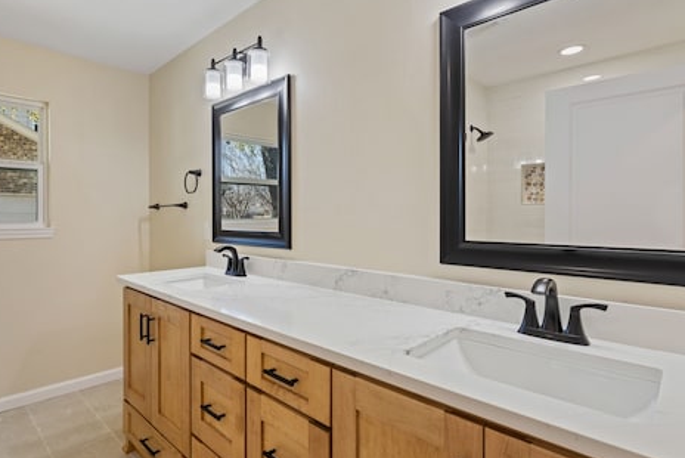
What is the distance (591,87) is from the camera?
3.81 ft

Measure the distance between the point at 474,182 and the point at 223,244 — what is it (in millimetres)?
1587

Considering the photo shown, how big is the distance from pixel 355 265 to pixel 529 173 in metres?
0.76

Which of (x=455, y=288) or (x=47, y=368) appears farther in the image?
(x=47, y=368)

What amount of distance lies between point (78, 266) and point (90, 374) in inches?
31.7

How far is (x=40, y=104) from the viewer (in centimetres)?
254

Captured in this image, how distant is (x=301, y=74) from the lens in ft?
6.24

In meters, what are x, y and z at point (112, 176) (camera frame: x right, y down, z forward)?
(-1.77, -0.40, 2.92)

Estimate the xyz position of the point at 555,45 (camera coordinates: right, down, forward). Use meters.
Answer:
(0.62, -0.54, 1.22)

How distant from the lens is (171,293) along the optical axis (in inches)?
64.7

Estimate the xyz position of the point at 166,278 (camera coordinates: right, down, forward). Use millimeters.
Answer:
(-947, 262, 2074)

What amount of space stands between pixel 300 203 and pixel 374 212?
0.46 metres

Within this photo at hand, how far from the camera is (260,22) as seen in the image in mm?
2103

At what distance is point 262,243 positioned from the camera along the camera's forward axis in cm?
213

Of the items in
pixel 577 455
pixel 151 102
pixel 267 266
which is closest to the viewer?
pixel 577 455

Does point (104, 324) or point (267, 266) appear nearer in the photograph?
point (267, 266)

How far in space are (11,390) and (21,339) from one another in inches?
12.8

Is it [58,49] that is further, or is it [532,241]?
[58,49]

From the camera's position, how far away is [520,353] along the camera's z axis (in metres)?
1.11

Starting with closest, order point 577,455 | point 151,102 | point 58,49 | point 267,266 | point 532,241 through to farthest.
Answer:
1. point 577,455
2. point 532,241
3. point 267,266
4. point 58,49
5. point 151,102

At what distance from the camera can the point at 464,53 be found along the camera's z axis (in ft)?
4.52

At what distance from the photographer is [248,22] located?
217 centimetres

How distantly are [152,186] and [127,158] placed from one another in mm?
284
